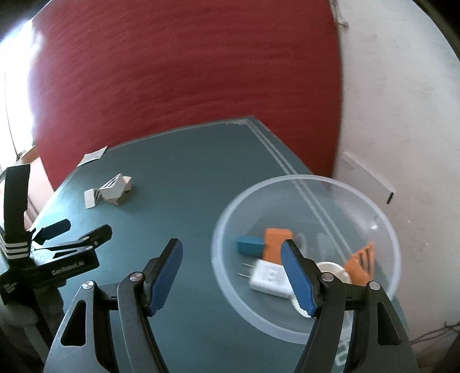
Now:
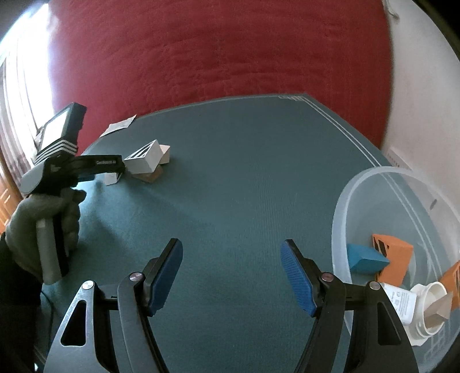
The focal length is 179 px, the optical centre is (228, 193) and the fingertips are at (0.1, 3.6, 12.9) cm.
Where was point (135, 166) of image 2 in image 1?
[107, 193]
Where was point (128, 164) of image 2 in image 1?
[102, 192]
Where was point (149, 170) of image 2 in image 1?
[117, 195]
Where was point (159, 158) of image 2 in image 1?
[123, 187]
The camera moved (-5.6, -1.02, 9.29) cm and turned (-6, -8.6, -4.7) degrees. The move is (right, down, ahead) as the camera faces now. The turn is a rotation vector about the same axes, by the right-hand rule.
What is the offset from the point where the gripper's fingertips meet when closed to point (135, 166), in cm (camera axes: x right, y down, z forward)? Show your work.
Same point in image 1: (107, 193)
Lens distortion: too large to triangulate
Depth by eye ≈ 23.5 cm
Right of the camera ≈ -13.7 cm
Down from the camera ≈ -4.0 cm
Offset = (right, down, depth) − fingertips = (-13.7, -4.0, 23.5) − (0.1, 3.6, 12.9) = (-13.8, -7.6, 10.6) cm
Would the fingertips close on that exact spot? no
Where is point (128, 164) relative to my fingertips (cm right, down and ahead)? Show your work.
Same point in image 1: (102, 192)
Lens distortion: too large to triangulate
Depth by eye ≈ 23.4 cm
Right of the camera ≈ -15.0 cm
Down from the camera ≈ -4.3 cm
Offset = (right, down, depth) − fingertips = (-15.0, -4.3, 23.4) − (0.1, 3.6, 12.9) = (-15.1, -7.9, 10.5) cm
Would the fingertips close on that exact spot? no
